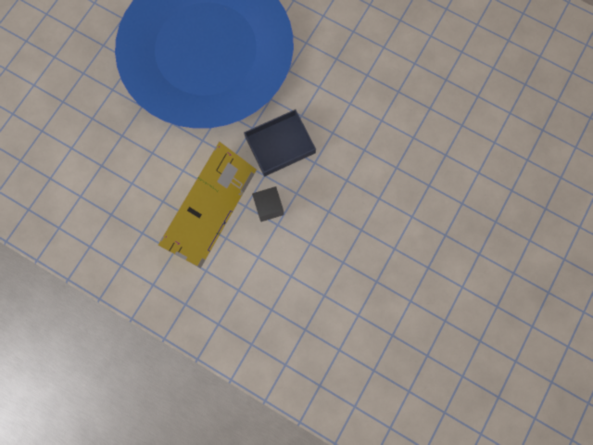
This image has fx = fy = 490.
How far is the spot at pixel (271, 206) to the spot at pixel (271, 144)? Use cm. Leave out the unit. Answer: 10
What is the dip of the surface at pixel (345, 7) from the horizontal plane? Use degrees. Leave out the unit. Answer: 0
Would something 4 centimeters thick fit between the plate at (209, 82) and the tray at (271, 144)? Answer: No.
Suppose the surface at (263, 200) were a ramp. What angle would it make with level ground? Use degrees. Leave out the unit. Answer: 0
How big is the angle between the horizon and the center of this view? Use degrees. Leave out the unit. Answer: 79
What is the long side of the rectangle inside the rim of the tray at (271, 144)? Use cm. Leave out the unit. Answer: 8
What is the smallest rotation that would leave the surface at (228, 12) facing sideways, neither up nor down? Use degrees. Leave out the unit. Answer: 89
